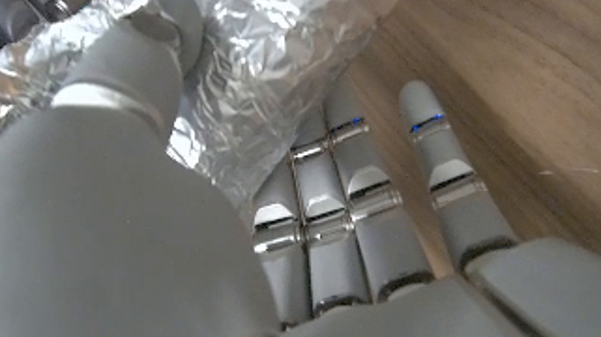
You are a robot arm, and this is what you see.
The spot at pixel (377, 60) — depth? [cm]
The distance between the lens and the spot at pixel (377, 60) is 27.4cm.
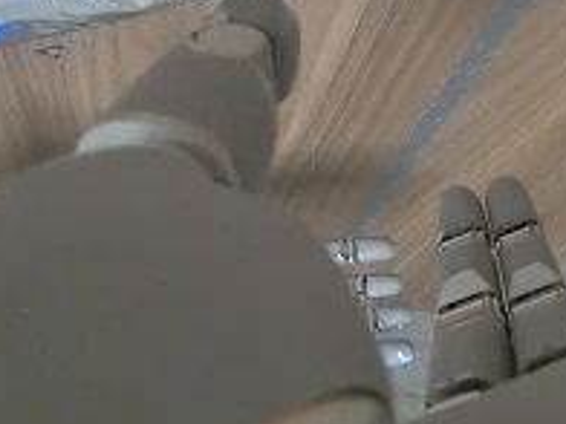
The spot at pixel (298, 102) — depth? [cm]
The distance between the lens and the spot at pixel (298, 102) is 40.7cm.
